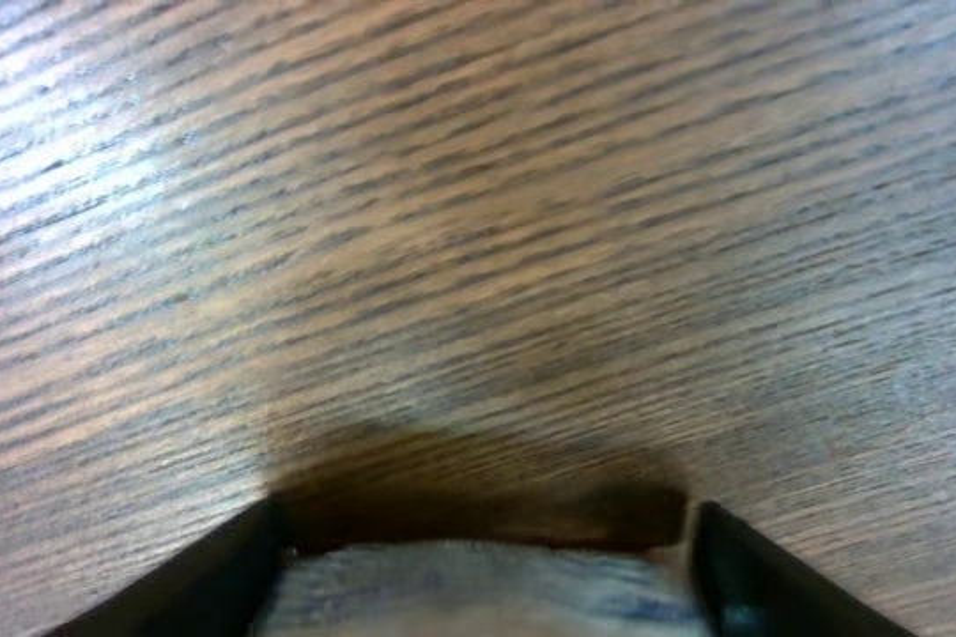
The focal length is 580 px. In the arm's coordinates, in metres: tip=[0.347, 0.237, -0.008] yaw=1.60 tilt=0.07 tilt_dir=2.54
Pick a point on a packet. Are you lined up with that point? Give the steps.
Packet: at (485, 593)
Spot straight below the gripper: (487, 527)
Gap right in the picture ≈ 0.000 m
Gap up in the picture ≈ -0.004 m
Picture right, in the arm's axes = (cos(yaw), sin(yaw)) = (cos(1.60), sin(1.60)) = (-0.029, 1.000)
Picture up, in the arm's axes = (-sin(yaw), cos(yaw)) = (-1.000, -0.029)
Move = gap right × picture right + gap up × picture up = 0.000 × (-0.029, 1.000) + (-0.004) × (-1.000, -0.029) = (0.004, 0.000) m
New position = tip + move = (0.347, 0.237) + (0.004, 0.000) = (0.351, 0.237) m
Length of the move = √(0.004² + 0.000²) = 0.004 m
Lined up (within 0.02 m)? 0.004 < 0.02, so yes
